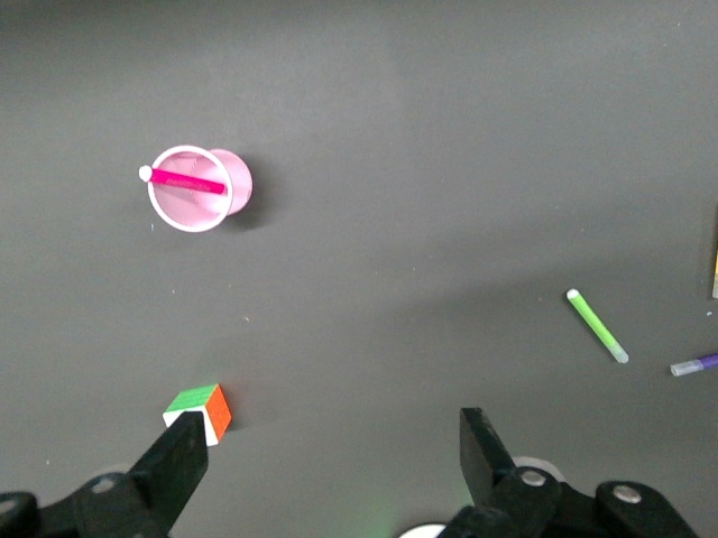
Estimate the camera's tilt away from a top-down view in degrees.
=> 16
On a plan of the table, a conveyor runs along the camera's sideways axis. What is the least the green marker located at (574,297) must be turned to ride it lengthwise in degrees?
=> 48
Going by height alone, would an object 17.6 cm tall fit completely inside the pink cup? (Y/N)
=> N
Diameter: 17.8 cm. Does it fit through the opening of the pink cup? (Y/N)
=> N
